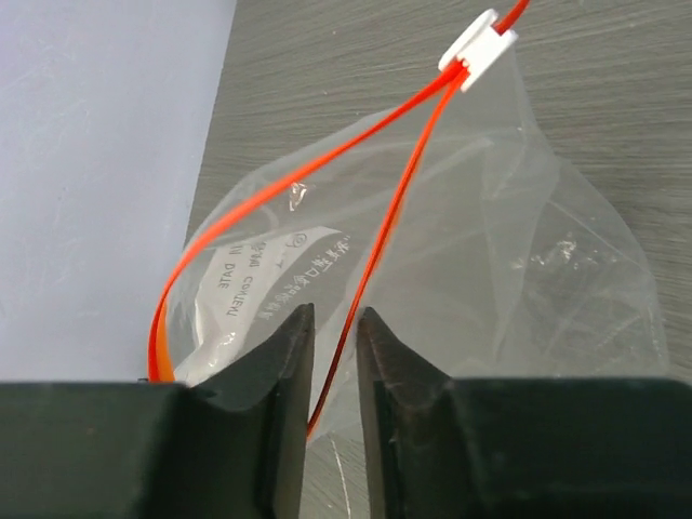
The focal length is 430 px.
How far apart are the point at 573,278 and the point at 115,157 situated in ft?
2.128

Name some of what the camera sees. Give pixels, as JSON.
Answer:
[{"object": "zipper", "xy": [479, 50]}]

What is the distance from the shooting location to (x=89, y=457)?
3.1 cm

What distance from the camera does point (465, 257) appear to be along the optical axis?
32.8 cm

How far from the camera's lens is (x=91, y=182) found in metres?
0.635

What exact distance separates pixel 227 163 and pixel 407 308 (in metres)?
0.390

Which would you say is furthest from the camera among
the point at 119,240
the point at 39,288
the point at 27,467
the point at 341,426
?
the point at 119,240

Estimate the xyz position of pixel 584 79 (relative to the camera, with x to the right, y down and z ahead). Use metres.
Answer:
(0.165, -0.125, 0.284)

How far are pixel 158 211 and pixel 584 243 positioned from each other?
2.107 feet

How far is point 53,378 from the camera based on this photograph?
65.4cm

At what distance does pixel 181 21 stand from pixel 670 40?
2.204ft

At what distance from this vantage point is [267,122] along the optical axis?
1.833 ft

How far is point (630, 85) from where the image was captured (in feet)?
0.865

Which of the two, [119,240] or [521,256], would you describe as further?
[119,240]

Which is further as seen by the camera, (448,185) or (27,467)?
(448,185)

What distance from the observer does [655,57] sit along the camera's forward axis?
0.256 metres

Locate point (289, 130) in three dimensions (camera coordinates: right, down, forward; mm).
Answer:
(-63, -165, 522)

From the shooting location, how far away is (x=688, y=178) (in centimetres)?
23.7
